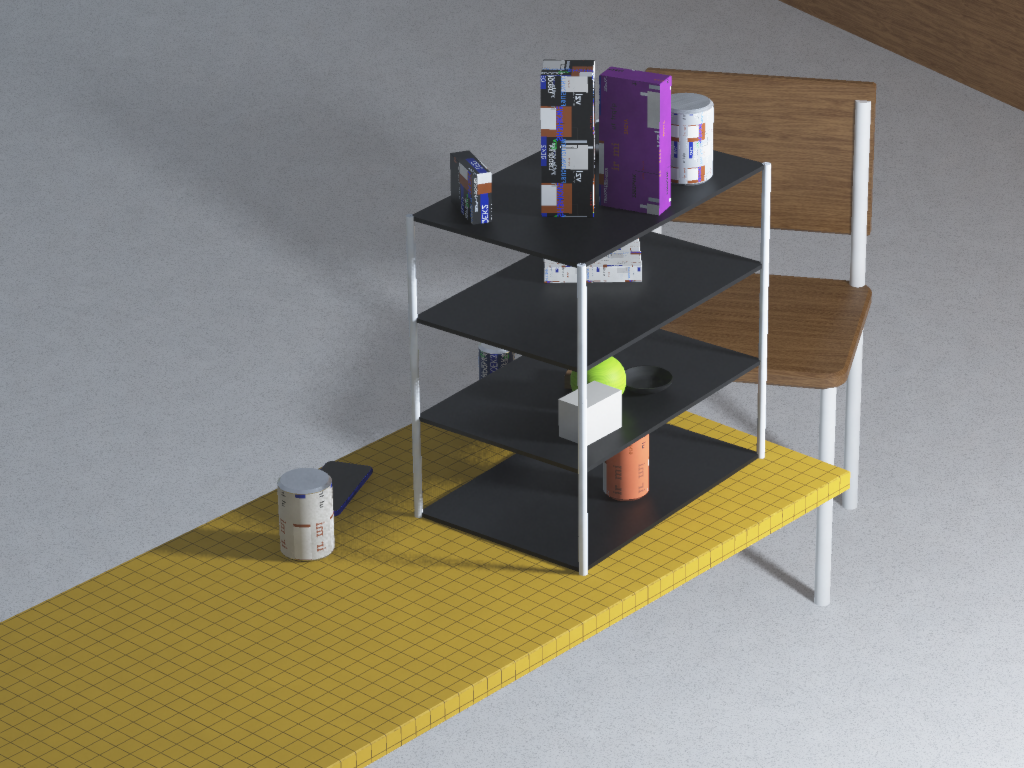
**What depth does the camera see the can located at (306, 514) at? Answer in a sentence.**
Along the camera's viewing axis, the can located at (306, 514) is 451 cm out.

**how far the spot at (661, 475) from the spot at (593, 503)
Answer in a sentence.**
Measured in 3D, the distance from the spot at (661, 475) to the spot at (593, 503) is 13 cm.

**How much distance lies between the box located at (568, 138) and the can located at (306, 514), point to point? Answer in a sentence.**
The Euclidean distance from the box located at (568, 138) to the can located at (306, 514) measures 62 cm.

